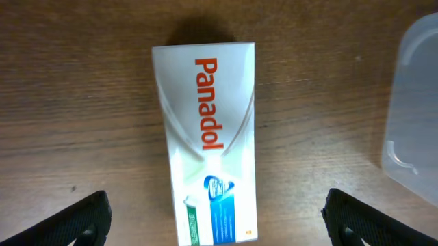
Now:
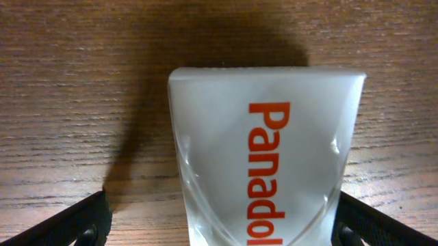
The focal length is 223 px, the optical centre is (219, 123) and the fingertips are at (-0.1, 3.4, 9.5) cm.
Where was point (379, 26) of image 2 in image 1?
[275, 23]
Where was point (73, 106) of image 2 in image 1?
[92, 76]
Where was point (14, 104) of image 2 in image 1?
[53, 77]
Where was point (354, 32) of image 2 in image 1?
[262, 26]
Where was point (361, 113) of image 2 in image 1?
[275, 76]
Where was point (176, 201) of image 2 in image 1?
[159, 143]
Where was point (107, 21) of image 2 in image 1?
[115, 23]
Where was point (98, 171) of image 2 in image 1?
[107, 122]
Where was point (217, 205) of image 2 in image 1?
[182, 122]
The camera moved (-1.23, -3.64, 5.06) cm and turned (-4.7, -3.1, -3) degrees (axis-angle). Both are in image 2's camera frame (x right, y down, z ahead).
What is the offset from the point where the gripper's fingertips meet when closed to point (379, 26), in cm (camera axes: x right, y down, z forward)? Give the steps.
In image 1: (275, 23)
Lens distortion: small
Without the rotation = (275, 23) rotated by (4.7, 3.1, 3) degrees = (297, 2)
Parallax in x = 297 - 379 = -82 px
Pixels from centre = 297 - 219 = 78 px
Depth = (focal length · move right - pixels from centre · move ahead) / parallax = (223 · (-1.23) - 78 · 5.06) / (-82) = (-274.29 - 394.68) / (-82) = -668.97 / (-82) = 8.2 cm
Right of the camera = (x - centre x) · depth / focal length = (379 - 219) · 8.2 / 223 = 5.9 cm
Down from the camera = (y - centre y) · depth / focal length = (26 - 123) · 8.2 / 223 = -3.6 cm
Offset = (right, down, depth) - fingertips = (5.9, -3.6, 8.2) - (-0.1, 3.4, 9.5) = (6.0, -7.0, -1.3) cm
Would the fingertips close on that exact spot? no
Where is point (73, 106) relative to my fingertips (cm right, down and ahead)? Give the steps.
In image 1: (92, 76)
Lens distortion: small
Without the rotation = (92, 76) rotated by (4.7, 3.1, 3) degrees = (108, 52)
Parallax in y = 52 - 106 = -54 px
Pixels from centre = 52 - 123 = -71 px
Depth = (focal length · move down - pixels from centre · move ahead) / parallax = (223 · (-3.64) - (-71) · 5.06) / (-54) = (-811.72 - (-359.26)) / (-54) = -452.46 / (-54) = 8.4 cm
Right of the camera = (x - centre x) · depth / focal length = (73 - 219) · 8.4 / 223 = -5.5 cm
Down from the camera = (y - centre y) · depth / focal length = (106 - 123) · 8.4 / 223 = -0.6 cm
Offset = (right, down, depth) - fingertips = (-5.5, -0.6, 8.4) - (-0.1, 3.4, 9.5) = (-5.4, -4.0, -1.1) cm
Would the fingertips close on that exact spot? no
